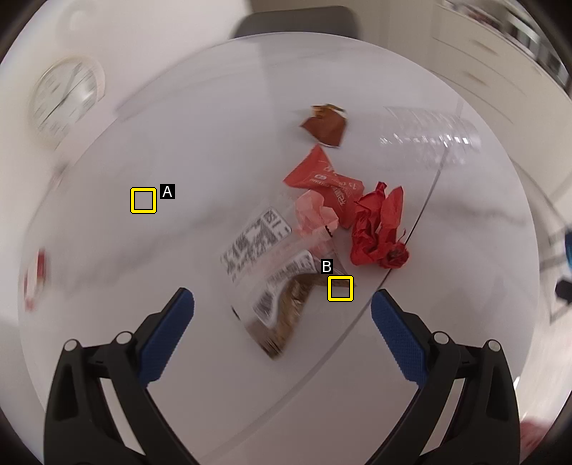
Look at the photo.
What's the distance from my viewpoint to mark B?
175 mm.
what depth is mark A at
253 mm.
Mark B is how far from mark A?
265 mm.
